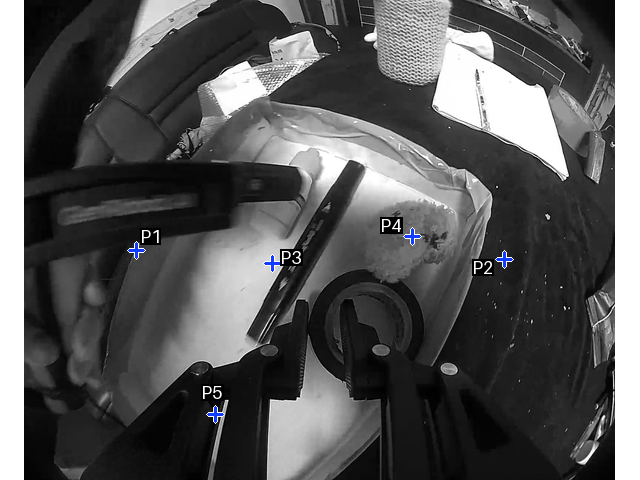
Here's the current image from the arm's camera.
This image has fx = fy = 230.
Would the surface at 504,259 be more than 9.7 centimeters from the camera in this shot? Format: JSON {"result": true}
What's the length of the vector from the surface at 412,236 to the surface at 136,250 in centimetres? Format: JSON {"result_cm": 17.3}
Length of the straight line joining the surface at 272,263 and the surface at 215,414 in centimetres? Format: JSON {"result_cm": 10.3}
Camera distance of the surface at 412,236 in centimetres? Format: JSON {"result_cm": 9.9}
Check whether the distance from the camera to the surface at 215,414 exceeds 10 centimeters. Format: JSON {"result": false}
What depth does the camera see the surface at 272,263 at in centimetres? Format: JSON {"result_cm": 14.7}
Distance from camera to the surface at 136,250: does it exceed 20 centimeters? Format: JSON {"result": false}
